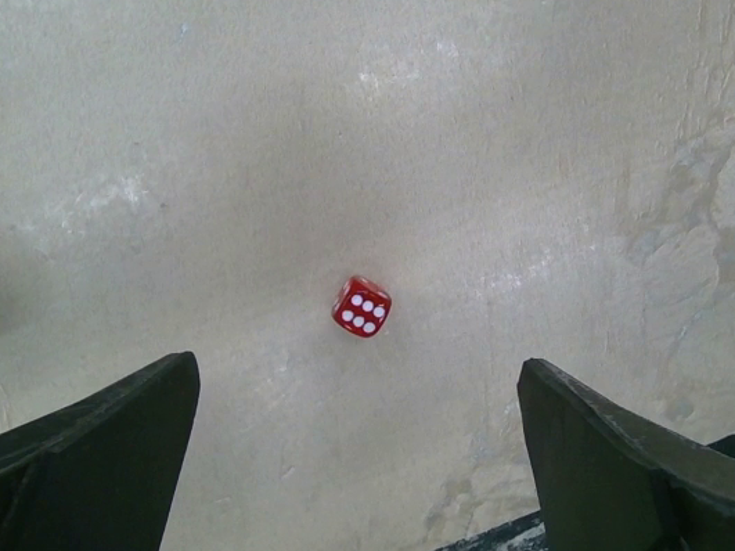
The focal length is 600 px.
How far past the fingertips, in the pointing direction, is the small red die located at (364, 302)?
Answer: 5.7 centimetres in the pointing direction.
